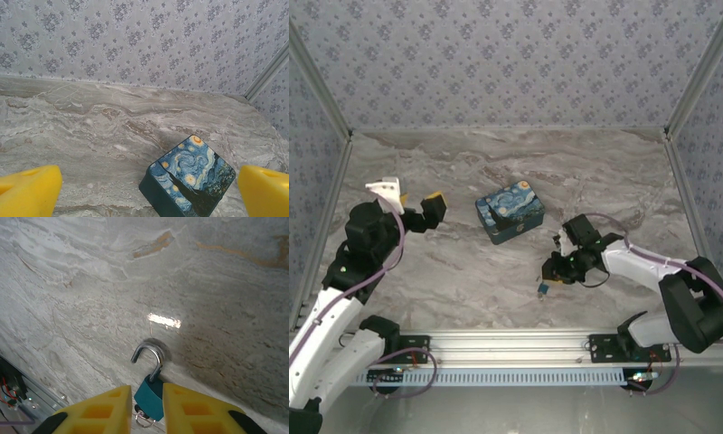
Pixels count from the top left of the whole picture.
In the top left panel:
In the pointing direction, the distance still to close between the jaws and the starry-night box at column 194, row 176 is 18.6 centimetres.
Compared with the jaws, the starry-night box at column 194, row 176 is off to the right.
